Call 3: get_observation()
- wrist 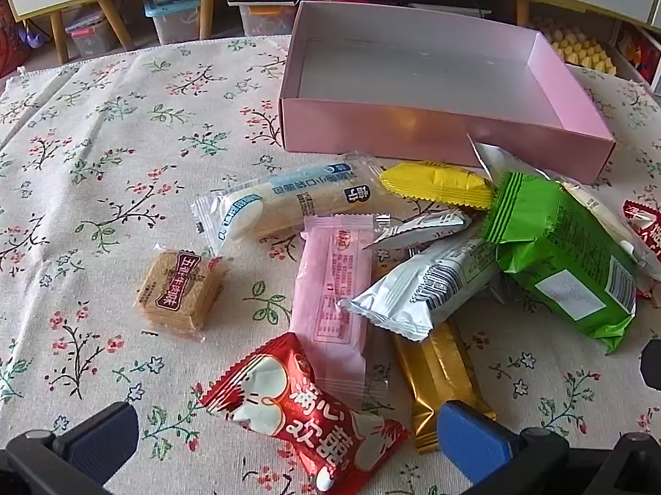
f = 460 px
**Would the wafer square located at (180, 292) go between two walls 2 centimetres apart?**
No

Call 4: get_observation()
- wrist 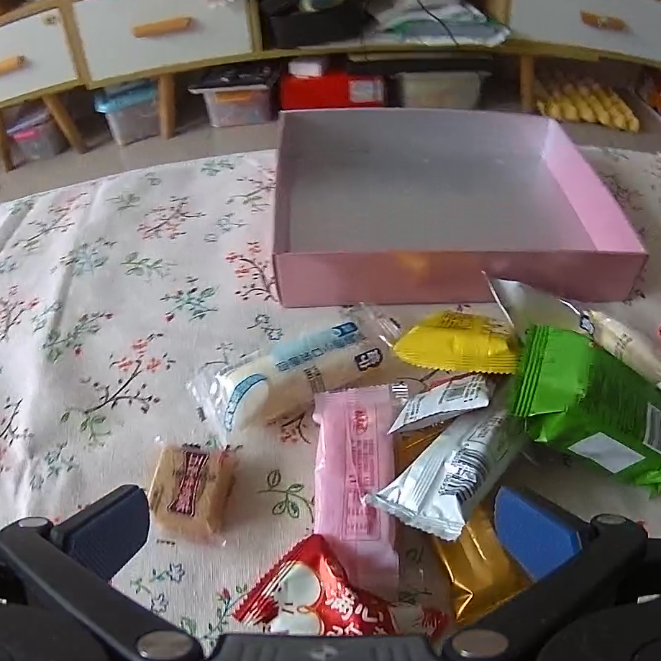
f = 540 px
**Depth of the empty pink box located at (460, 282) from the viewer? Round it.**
32 centimetres

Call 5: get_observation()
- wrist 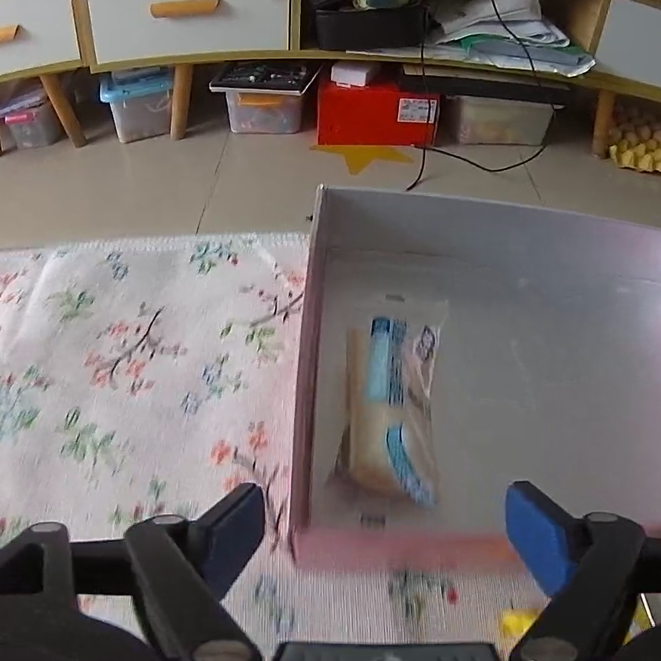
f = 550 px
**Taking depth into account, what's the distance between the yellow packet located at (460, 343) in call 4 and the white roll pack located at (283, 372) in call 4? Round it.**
9 centimetres

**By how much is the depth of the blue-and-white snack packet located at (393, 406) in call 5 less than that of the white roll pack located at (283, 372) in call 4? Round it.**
5 centimetres

